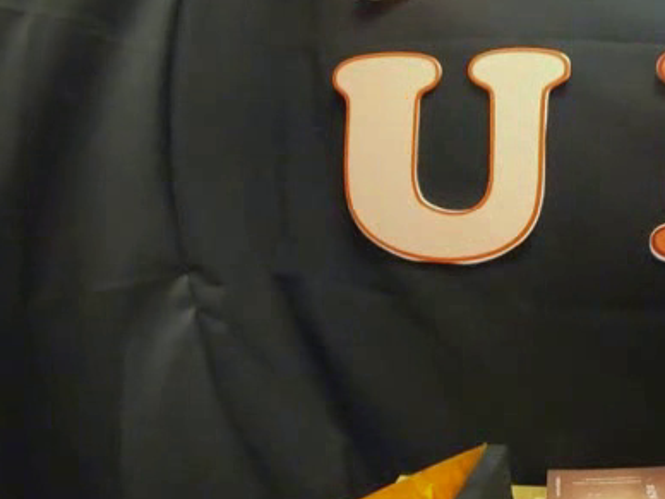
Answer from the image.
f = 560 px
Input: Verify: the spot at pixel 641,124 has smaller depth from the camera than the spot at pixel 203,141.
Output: Yes
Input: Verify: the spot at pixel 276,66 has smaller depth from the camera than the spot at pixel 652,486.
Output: No
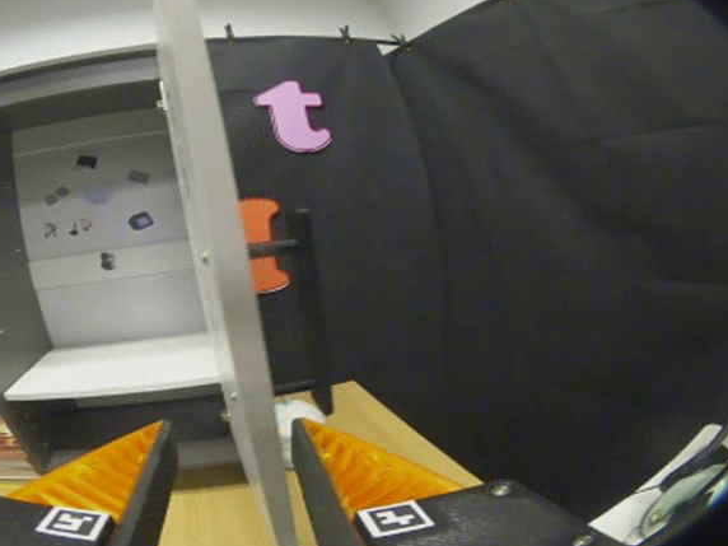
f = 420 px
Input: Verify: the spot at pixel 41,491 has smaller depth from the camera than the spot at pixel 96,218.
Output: Yes
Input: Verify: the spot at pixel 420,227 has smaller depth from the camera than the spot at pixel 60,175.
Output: No
